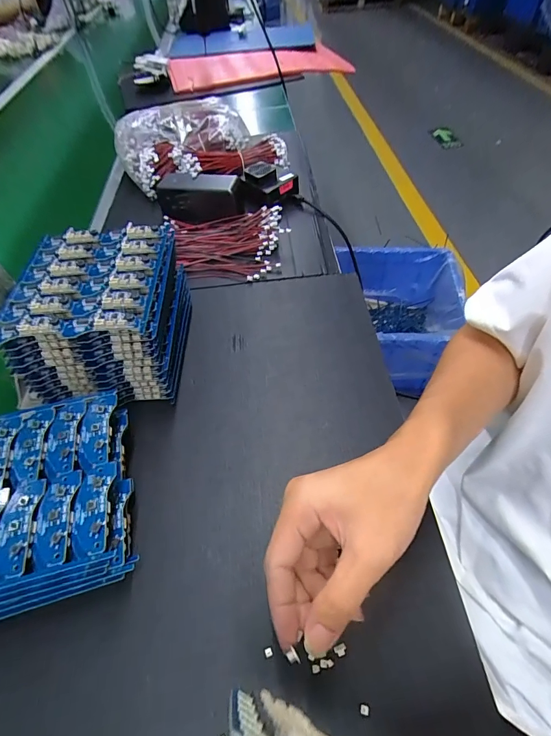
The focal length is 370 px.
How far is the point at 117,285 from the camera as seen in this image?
34.1 cm

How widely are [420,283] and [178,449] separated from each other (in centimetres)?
123.4

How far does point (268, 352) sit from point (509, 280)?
0.244m

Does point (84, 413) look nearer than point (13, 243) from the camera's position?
Yes

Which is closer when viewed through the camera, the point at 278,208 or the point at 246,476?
the point at 246,476

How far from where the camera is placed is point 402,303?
4.571 ft

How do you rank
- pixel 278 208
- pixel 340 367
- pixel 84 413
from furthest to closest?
pixel 278 208 → pixel 340 367 → pixel 84 413

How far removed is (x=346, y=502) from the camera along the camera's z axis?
0.700ft

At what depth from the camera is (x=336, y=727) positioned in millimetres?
233

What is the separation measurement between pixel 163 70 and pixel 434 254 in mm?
946

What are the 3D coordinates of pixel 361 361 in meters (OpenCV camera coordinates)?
(0.095, -0.007, 0.411)

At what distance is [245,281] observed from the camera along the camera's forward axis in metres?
0.510

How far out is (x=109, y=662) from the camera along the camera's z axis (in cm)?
26.5

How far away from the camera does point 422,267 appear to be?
4.270ft

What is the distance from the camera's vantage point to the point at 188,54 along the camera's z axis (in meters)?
1.032

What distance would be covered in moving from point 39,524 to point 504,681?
1.452 ft

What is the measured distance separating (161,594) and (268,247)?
43.7 centimetres

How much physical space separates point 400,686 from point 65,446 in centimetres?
29.6

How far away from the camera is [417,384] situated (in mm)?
1178

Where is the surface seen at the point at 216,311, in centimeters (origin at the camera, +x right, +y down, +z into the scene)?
(-7.6, -7.2, 47.6)

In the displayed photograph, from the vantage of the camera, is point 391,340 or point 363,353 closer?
point 363,353

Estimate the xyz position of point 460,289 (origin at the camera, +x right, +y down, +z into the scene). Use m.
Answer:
(0.568, -0.242, 1.143)

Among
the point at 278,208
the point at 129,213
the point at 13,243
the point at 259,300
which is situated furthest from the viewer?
the point at 13,243
